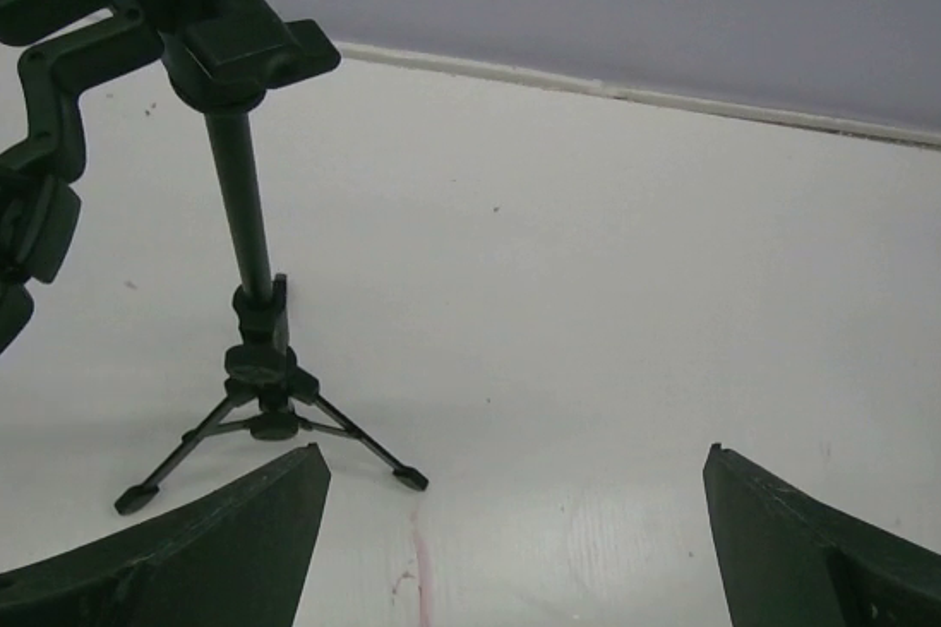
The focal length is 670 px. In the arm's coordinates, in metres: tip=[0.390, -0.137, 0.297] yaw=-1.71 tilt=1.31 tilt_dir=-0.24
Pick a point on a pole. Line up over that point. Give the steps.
Pole: at (227, 129)
Where the gripper would land: (377, 595)
Error right in the picture ≈ -0.074 m
Error up in the picture ≈ 0.080 m
Picture right, in the arm's axes = (cos(yaw), sin(yaw)) = (cos(-1.71), sin(-1.71)) = (-0.139, -0.990)
Picture up, in the arm's axes = (-sin(yaw), cos(yaw)) = (0.990, -0.139)
Move = error right × picture right + error up × picture up = -0.074 × (-0.139, -0.990) + 0.080 × (0.990, -0.139) = (0.089, 0.062) m
Target = tip + move = (0.390, -0.137) + (0.089, 0.062) = (0.479, -0.075) m
Length of the move = √(0.089² + 0.062²) = 0.108 m
Lined up before moving (within 0.02 m)? 0.108 ≥ 0.02, so no
